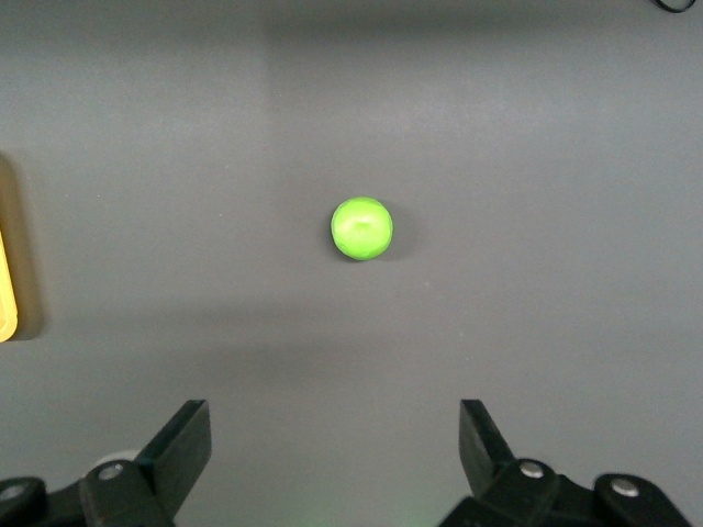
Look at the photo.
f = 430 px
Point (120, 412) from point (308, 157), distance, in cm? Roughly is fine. ~47 cm.
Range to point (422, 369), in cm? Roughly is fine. ~61 cm.
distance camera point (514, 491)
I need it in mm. ~97 mm.
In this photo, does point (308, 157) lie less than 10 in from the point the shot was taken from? No.
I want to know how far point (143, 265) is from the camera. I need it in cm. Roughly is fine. ~58 cm.
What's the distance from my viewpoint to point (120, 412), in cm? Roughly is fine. ~63 cm.
